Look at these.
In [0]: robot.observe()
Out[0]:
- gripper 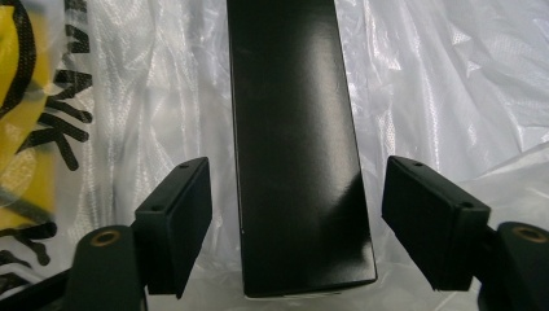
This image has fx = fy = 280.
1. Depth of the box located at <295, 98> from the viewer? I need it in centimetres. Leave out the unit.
10.3
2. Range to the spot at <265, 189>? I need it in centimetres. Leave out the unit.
9.0
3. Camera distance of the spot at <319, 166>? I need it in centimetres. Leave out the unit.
9.4
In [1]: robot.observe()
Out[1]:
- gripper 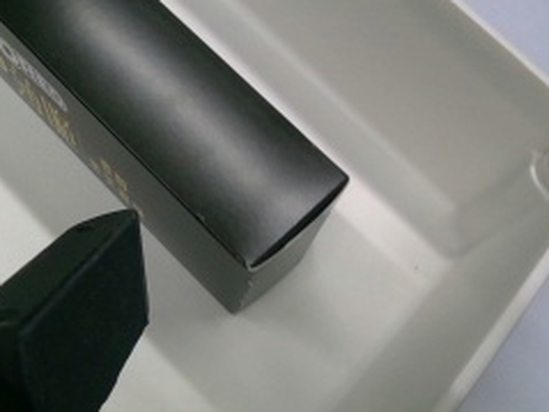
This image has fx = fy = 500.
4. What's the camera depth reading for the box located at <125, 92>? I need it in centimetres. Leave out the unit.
16.4
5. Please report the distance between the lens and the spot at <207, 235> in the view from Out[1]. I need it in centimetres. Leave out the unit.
15.5
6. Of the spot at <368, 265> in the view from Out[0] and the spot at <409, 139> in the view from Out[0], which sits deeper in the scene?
spot at <409, 139> in the view from Out[0]
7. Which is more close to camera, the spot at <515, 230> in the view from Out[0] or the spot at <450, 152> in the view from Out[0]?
spot at <515, 230> in the view from Out[0]
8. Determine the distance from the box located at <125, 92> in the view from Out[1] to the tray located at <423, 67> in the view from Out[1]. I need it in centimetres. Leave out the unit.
12.4
